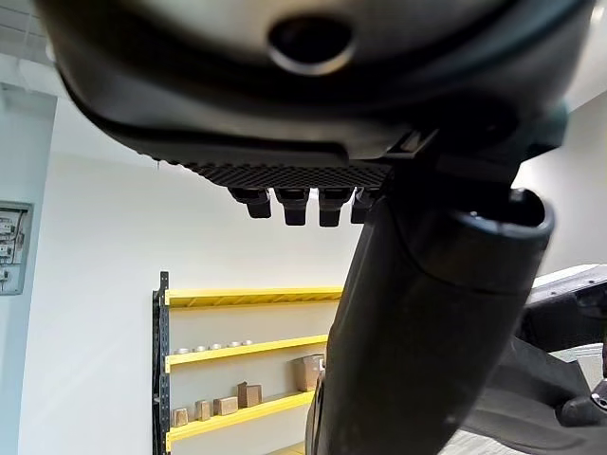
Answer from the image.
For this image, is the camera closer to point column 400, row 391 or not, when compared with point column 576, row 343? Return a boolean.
True
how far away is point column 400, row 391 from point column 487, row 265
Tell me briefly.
About 1.4 inches, straight-line.
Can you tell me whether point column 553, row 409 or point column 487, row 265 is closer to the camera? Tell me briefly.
Point column 487, row 265, by the look of it.
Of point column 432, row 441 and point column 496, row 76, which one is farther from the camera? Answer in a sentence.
Point column 432, row 441 is farther.
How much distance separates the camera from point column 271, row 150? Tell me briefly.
About 2.4 inches from the camera.
